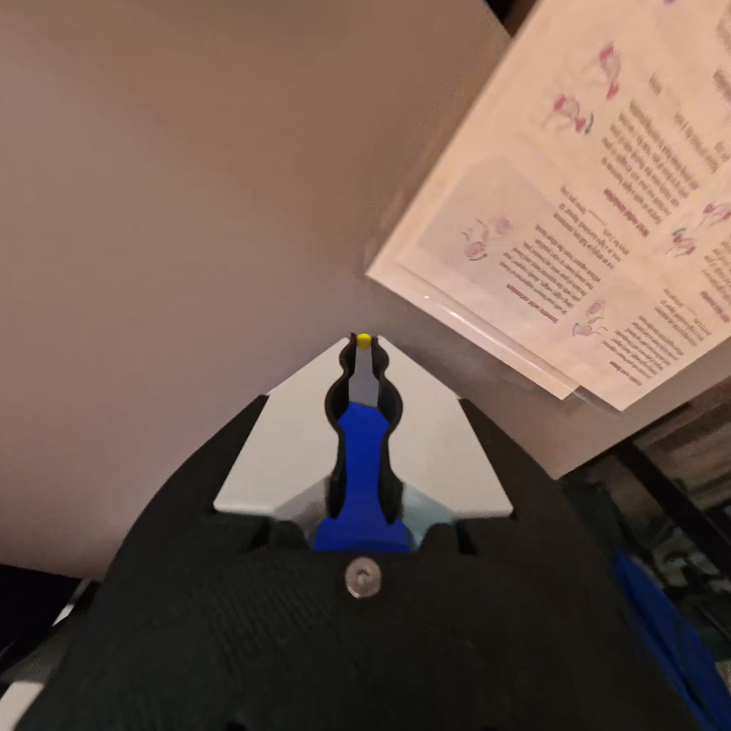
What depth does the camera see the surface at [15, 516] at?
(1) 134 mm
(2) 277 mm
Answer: 2
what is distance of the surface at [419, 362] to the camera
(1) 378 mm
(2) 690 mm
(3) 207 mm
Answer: 3
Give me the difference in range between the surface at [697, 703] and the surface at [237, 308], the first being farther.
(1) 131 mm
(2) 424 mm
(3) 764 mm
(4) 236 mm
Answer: 3
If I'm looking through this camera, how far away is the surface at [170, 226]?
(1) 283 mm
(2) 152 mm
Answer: 2
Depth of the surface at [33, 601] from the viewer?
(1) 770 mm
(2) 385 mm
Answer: 2
